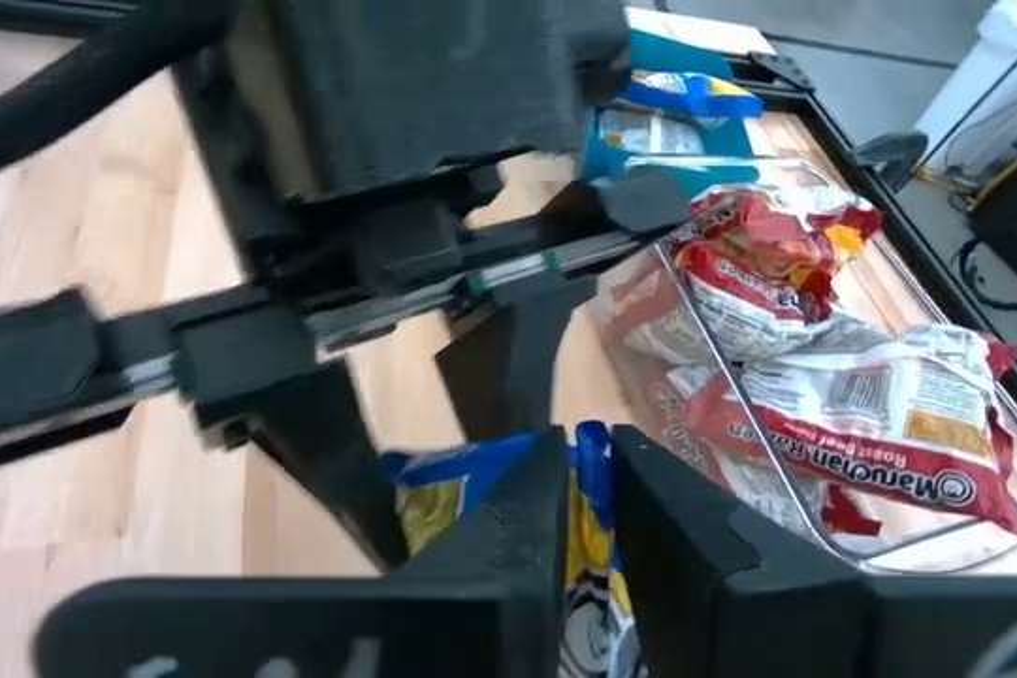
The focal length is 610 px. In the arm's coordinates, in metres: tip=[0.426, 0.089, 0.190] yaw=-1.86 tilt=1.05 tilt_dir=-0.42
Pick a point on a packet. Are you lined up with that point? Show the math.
Packet: at (586, 452)
Where the gripper would land if lowered vertically: (458, 669)
Error right in the picture ≈ -0.004 m
Error up in the picture ≈ -0.007 m (as if seen from straight overhead; perspective puts the point's pixel above the landing spot)
Picture right, in the arm's axes = (cos(yaw), sin(yaw)) = (cos(-1.86), sin(-1.86)) = (-0.285, -0.958)
Picture up, in the arm's axes = (-sin(yaw), cos(yaw)) = (0.958, -0.285)
Move = error right * picture right + error up * picture up = -0.004 * (-0.285, -0.958) + (-0.007) * (0.958, -0.285) = (-0.006, 0.006) m
Goal = tip + move = (0.426, 0.089) + (-0.006, 0.006) = (0.420, 0.095) m
Length of the move = sqrt((-0.006)^2 + 0.006^2) = 0.008 m
Lined up (within 0.02 m)? 0.008 < 0.02, so yes
